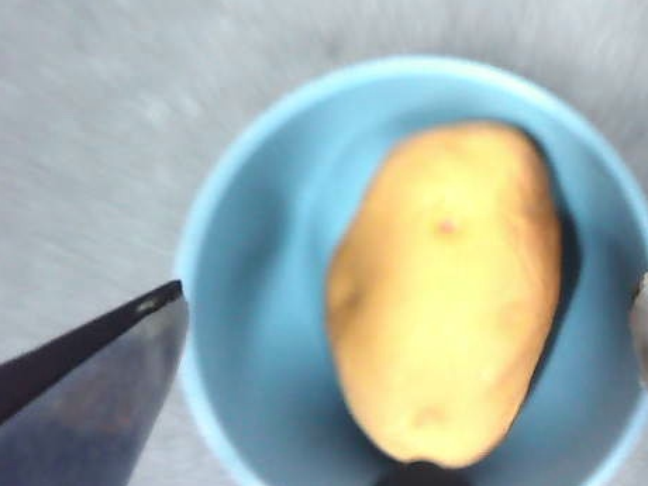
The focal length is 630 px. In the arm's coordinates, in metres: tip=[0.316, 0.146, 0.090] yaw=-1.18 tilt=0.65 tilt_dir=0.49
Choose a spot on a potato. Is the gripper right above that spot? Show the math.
Potato: pixel (444, 285)
Where the gripper would land: (416, 305)
Gap right in the picture ≈ 0.007 m
Gap up in the picture ≈ 0.005 m
Picture right, in the arm's axes = (cos(yaw), sin(yaw)) = (cos(-1.18), sin(-1.18)) = (0.381, -0.925)
Picture up, in the arm's axes = (-sin(yaw), cos(yaw)) = (0.925, 0.381)
Move = gap right × picture right + gap up × picture up = 0.007 × (0.381, -0.925) + 0.005 × (0.925, 0.381) = (0.007, -0.005) m
New position = tip + move = (0.316, 0.146) + (0.007, -0.005) = (0.323, 0.141) m
Distance to move = √(0.007² + (-0.005)²) = 0.009 m
Lined up (within 0.02 m)? 0.009 < 0.02, so yes
